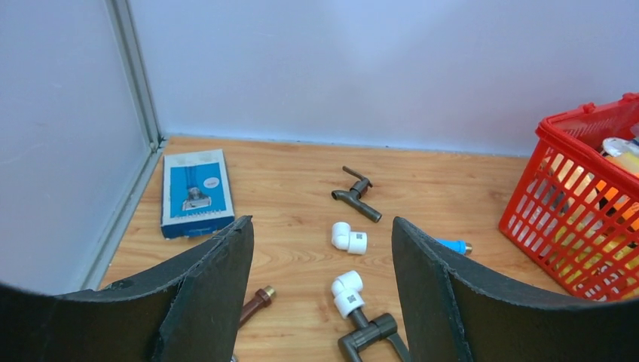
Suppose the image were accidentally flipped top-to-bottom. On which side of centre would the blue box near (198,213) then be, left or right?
left

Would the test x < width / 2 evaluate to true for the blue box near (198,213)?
yes

